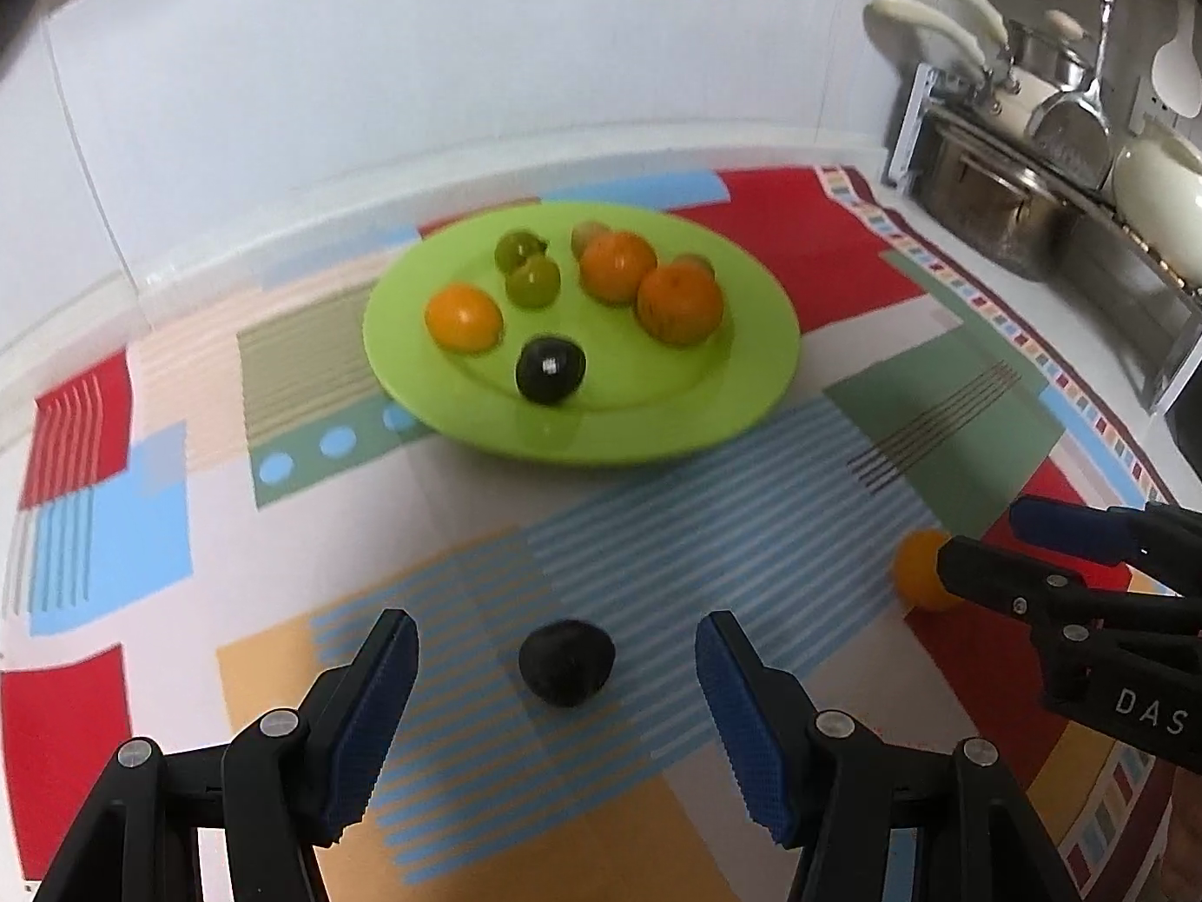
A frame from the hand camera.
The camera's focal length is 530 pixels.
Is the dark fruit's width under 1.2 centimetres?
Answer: Nope.
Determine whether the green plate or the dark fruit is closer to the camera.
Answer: The dark fruit.
